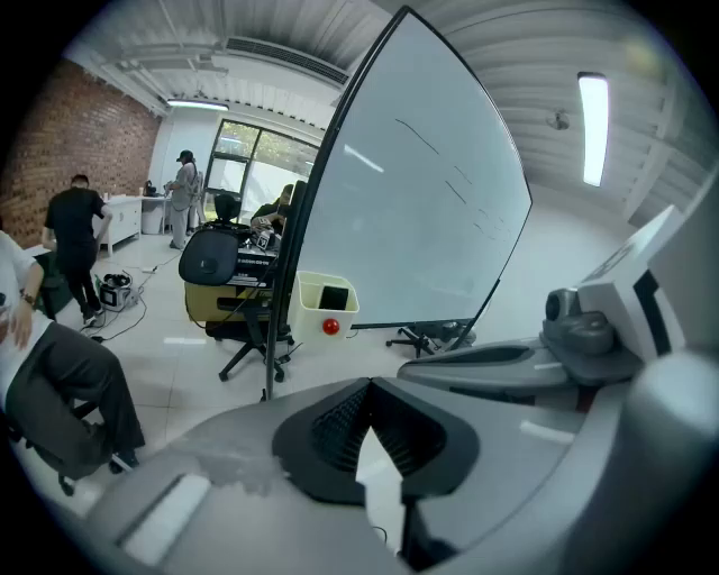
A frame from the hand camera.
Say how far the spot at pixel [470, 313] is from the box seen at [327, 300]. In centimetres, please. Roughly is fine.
Somewhere around 94 cm.
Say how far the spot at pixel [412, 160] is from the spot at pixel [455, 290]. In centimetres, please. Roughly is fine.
Somewhere around 56 cm.
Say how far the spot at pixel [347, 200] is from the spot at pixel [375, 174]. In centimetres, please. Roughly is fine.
Somewhere around 8 cm.
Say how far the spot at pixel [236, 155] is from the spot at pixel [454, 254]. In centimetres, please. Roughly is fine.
Somewhere around 377 cm.
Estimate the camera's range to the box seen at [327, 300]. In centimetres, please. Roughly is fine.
Close to 35 cm.
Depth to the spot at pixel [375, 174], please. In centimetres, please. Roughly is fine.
About 31 cm.
